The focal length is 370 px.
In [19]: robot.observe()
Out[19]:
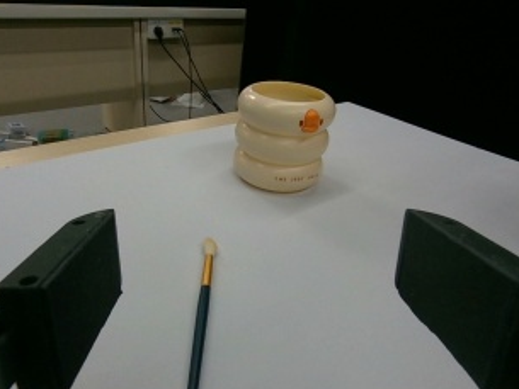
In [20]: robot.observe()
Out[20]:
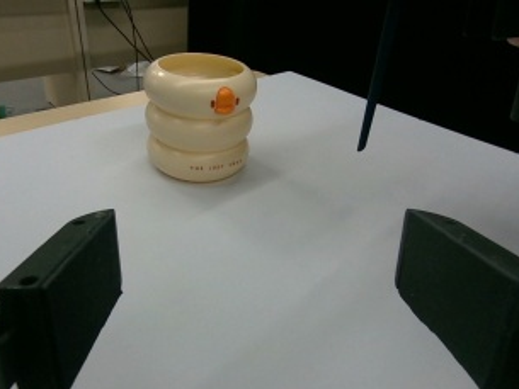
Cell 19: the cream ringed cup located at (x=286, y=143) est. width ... 9.9 centimetres
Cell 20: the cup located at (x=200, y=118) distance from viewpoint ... 31.6 centimetres
